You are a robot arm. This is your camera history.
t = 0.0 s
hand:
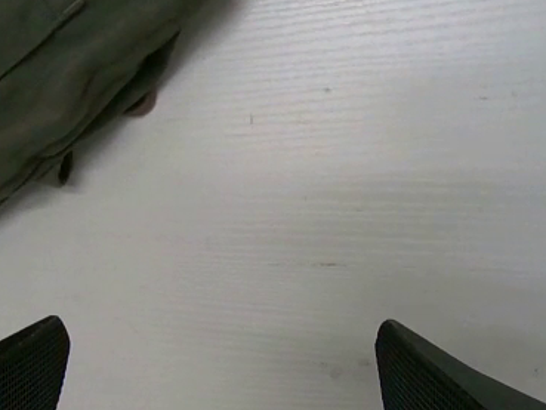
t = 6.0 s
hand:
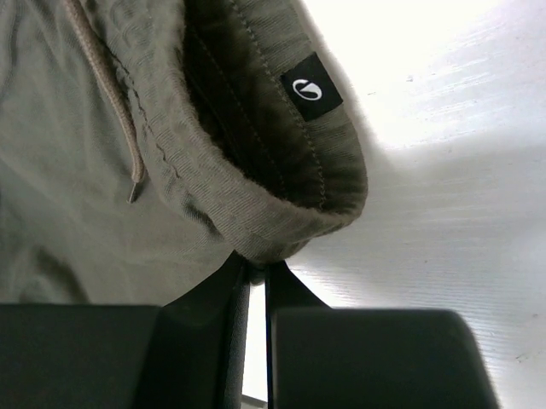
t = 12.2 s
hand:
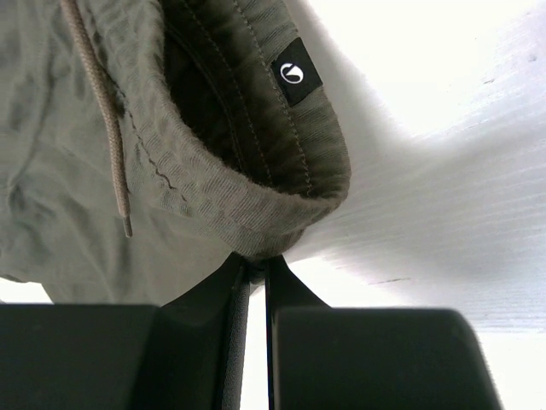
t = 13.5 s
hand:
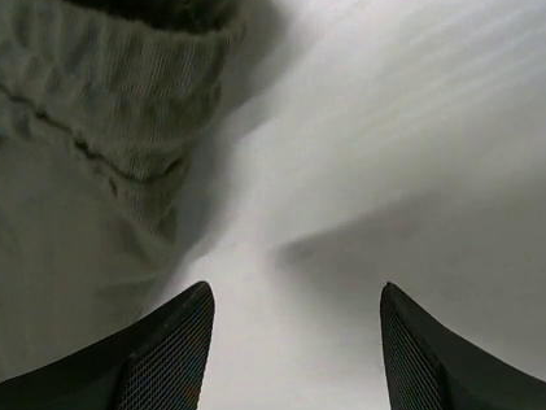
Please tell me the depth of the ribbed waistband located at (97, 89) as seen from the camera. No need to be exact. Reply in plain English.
The ribbed waistband located at (97, 89) lies at roughly 13 cm from the camera.
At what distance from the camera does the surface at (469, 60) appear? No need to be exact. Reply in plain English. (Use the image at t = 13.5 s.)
The surface at (469, 60) lies at roughly 11 cm from the camera.
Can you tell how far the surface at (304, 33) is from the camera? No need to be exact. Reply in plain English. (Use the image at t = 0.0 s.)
The estimated depth of the surface at (304, 33) from the camera is 27 cm.
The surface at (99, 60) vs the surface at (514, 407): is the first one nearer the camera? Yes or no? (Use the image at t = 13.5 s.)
No.
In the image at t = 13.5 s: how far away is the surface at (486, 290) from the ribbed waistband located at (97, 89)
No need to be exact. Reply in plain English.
A string stretched from the ribbed waistband located at (97, 89) to the surface at (486, 290) would measure 12 cm.
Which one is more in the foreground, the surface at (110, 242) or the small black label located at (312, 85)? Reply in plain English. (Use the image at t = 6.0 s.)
Looking at the surface at (110, 242) and the small black label located at (312, 85), the camera sits closer to the small black label located at (312, 85).
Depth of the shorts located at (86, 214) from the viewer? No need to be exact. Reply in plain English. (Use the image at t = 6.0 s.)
Relative to the camera, the shorts located at (86, 214) sit at a depth of 23 cm.
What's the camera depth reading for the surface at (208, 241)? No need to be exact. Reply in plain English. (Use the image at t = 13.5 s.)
The picture puts the surface at (208, 241) at a depth of 18 cm.
